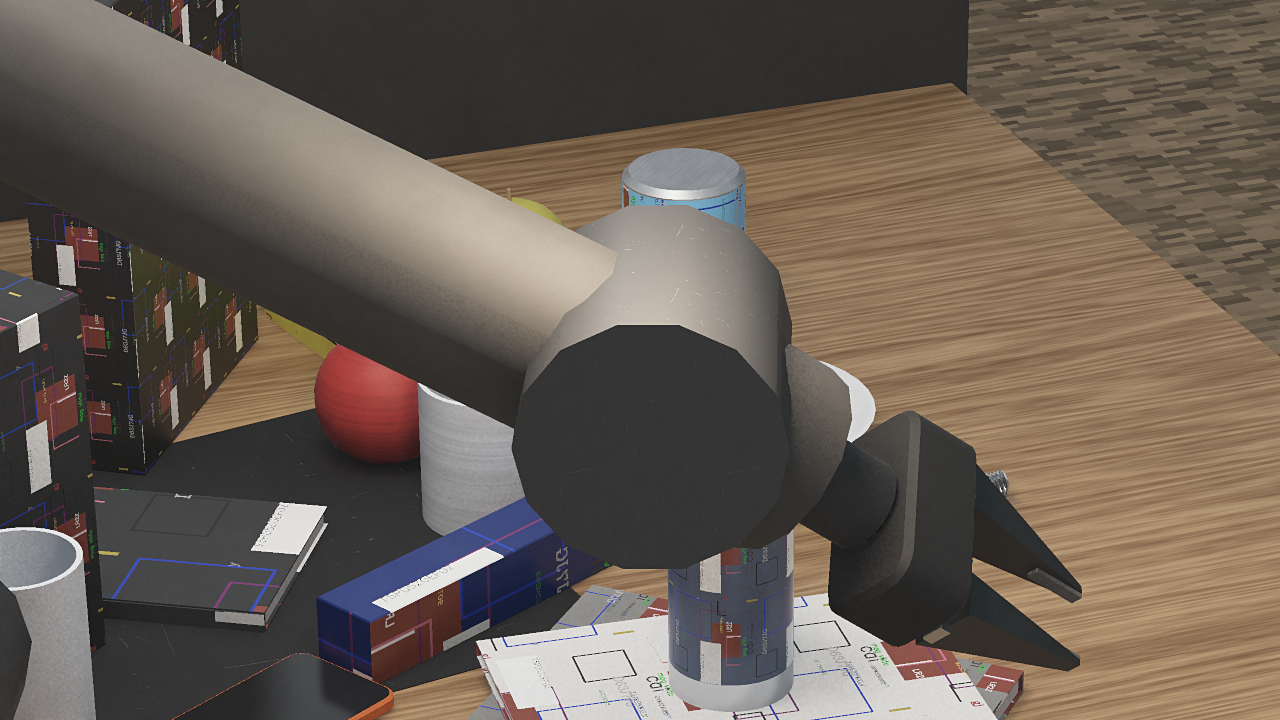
Along the camera's viewing axis, the spot at pixel 162,383 is 2.3 metres out.
In this image, the depth of the spot at pixel 354,444 is roughly 2.3 metres.
Along the camera's viewing axis, the box located at 447,592 is 2.1 metres out.
From the viewpoint of this photo, the spot at pixel 65,264 is 2.2 metres away.
Of the spot at pixel 574,586 and the spot at pixel 545,437, the lower depth value goes to the spot at pixel 545,437.
From where the picture was taken, the spot at pixel 719,674 is about 2.0 metres away.
In camera coordinates, the spot at pixel 260,625 has a depth of 2.1 metres.
